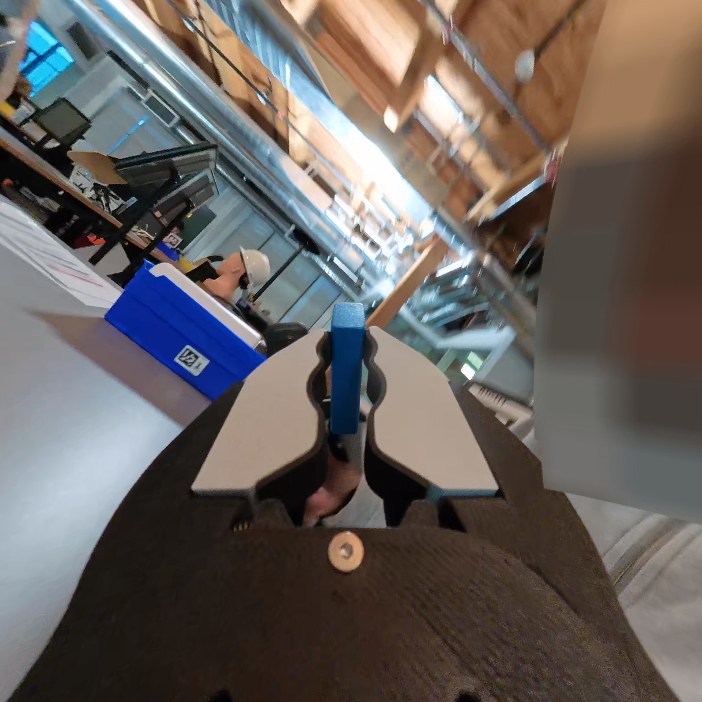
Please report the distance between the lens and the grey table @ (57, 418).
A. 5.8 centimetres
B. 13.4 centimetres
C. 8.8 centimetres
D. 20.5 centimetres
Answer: D
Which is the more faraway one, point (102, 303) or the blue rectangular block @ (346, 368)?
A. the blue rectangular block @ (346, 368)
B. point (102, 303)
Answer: B
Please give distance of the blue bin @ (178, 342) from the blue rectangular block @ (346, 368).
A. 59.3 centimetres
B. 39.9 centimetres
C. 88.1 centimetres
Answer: B
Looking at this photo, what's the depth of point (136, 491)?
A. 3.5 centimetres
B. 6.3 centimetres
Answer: B
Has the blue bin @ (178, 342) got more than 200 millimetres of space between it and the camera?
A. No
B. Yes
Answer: B
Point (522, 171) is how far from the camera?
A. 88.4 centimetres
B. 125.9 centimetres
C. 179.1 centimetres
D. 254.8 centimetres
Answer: D
